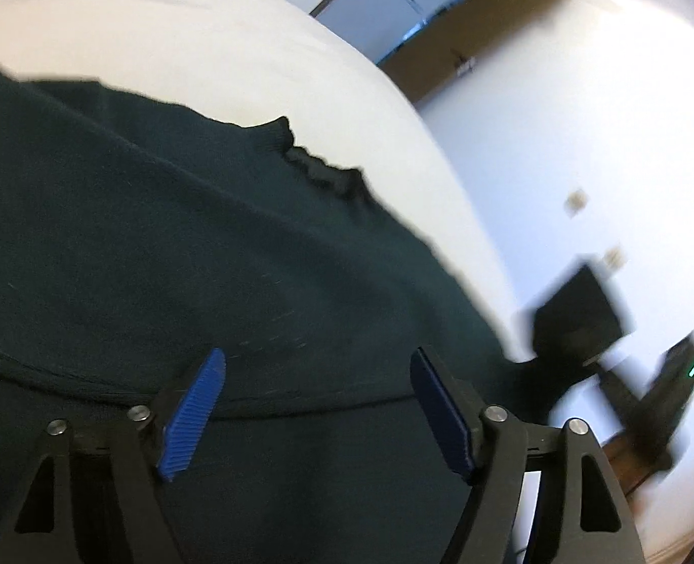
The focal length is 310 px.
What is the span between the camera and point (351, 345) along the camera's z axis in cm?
18.1

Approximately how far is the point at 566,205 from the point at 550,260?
0.928ft

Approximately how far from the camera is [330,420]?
14.6 centimetres

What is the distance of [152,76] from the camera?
0.19 meters

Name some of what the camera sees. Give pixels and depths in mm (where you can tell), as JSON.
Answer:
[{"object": "raised cuff", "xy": [579, 311]}, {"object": "white bed", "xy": [174, 43], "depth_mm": 229}, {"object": "dark green sweater", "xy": [174, 255], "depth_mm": 123}]

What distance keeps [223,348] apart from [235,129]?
17.1 cm

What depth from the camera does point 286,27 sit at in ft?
1.88

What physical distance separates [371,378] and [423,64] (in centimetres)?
257.2

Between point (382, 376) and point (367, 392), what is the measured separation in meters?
0.02

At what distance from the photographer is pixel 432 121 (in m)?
1.96

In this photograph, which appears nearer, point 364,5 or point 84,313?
point 84,313

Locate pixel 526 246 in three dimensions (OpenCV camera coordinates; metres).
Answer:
(0.868, -0.161, 1.335)

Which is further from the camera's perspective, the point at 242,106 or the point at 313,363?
the point at 242,106

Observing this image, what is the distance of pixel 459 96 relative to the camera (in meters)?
1.82

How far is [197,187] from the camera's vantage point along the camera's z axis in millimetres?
144

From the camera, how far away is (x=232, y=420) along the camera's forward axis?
11.3 centimetres

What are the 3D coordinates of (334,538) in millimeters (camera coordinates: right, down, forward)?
(-2, 117, 108)

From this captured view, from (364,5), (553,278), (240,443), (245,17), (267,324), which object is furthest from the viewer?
(364,5)
